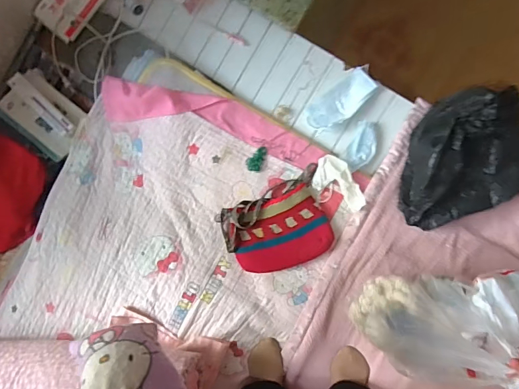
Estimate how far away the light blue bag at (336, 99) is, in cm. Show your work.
Edges: (310, 127), (370, 76)
Physical size: about 18.5 cm
Apparent size = sqrt((370 - 310)^2 + (127 - 76)^2) = 79 px
Focal length: about 390 px
Distance = focal length * physical size / apparent size = 390 * 18.5 / 79 = 91.3 cm
